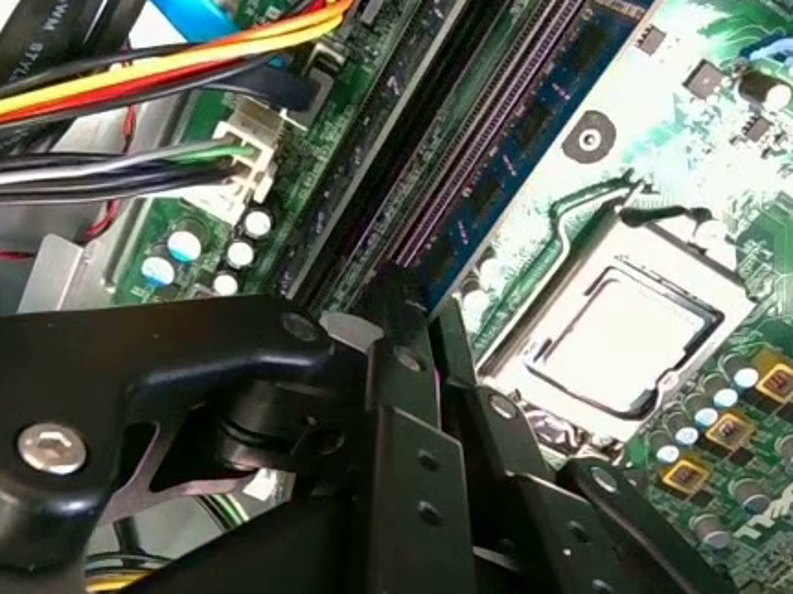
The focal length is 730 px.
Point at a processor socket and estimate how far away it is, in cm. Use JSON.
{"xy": [628, 319], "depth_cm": 18.1}
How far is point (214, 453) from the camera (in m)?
0.114
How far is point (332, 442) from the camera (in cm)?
11.2
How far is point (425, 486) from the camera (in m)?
0.093
